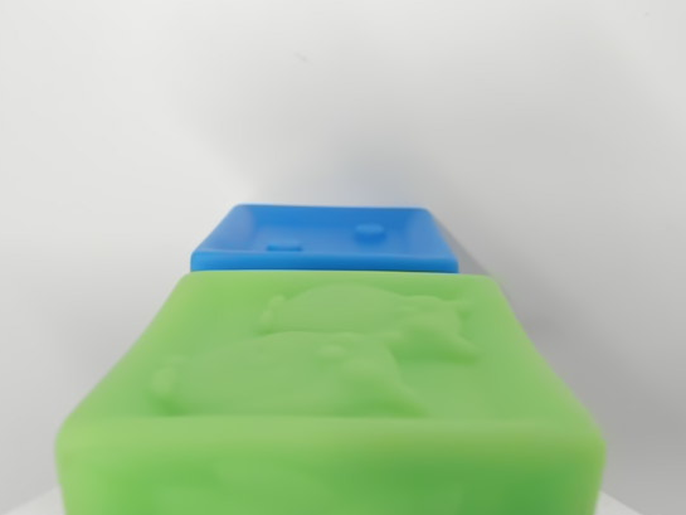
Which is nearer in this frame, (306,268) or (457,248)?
(306,268)

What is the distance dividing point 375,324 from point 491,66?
0.351 ft

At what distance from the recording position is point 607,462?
199 mm

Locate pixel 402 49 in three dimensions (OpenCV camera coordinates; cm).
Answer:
(1.5, -5.4, 16.8)

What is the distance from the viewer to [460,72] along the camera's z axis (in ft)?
0.56

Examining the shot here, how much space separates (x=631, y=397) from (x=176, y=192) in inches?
5.79

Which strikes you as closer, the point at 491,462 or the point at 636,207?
the point at 491,462

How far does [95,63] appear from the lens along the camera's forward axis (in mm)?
169

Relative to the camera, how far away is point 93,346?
189mm

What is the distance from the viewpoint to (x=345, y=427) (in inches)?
2.65

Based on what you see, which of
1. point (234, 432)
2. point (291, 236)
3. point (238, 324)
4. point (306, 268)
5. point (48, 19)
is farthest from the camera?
point (48, 19)

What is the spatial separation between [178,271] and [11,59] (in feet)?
0.23

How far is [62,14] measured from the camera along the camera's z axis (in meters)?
0.17

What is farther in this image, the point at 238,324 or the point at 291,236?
the point at 291,236

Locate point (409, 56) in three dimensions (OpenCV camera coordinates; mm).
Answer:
(17, -53, 169)

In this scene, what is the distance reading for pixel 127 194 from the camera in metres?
0.18

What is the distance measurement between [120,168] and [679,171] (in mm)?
153

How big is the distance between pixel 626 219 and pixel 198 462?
150mm

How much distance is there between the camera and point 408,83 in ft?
0.56

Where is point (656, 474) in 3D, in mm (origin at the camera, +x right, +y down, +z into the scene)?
(98, 68, 199)

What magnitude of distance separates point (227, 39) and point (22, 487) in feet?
0.49

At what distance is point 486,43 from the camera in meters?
0.17

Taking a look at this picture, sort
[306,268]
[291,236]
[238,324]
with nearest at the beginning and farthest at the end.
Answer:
[238,324]
[306,268]
[291,236]
